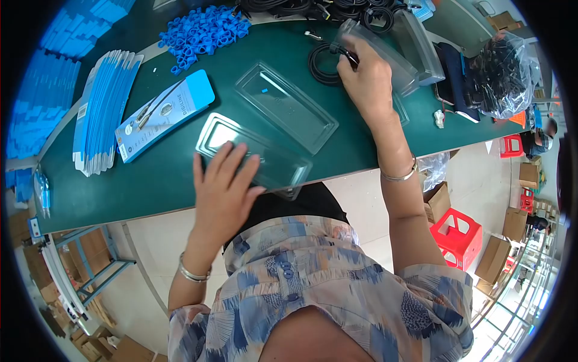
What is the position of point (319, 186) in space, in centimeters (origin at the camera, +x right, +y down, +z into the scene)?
(8.4, 1.9, 51.1)

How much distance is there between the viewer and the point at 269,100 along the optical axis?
0.840ft

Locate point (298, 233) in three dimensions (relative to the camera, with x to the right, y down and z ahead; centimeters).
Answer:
(2.0, 11.0, 36.9)

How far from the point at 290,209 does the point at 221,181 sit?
0.701 ft

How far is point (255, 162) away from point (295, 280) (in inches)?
6.66

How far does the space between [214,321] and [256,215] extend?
26.4cm

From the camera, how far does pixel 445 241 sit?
103.8 centimetres

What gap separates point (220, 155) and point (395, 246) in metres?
0.321

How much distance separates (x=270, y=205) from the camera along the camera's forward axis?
41.6cm

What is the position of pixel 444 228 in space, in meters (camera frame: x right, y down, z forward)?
(1.408, 0.436, 1.187)

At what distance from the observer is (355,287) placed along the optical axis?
0.179 metres

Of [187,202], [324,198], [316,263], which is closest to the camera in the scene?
[316,263]

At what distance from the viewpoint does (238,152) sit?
24.4cm

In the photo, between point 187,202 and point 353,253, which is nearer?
point 353,253

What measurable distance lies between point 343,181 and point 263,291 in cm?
95.3

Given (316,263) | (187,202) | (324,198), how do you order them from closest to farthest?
1. (316,263)
2. (187,202)
3. (324,198)

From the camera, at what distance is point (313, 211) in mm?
408

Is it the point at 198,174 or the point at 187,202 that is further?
the point at 187,202

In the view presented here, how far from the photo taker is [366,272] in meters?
0.195

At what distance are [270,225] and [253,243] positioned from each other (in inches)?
2.18

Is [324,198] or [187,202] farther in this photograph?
[324,198]

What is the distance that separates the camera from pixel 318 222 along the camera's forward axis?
1.279 feet

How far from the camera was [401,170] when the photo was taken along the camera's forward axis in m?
0.243
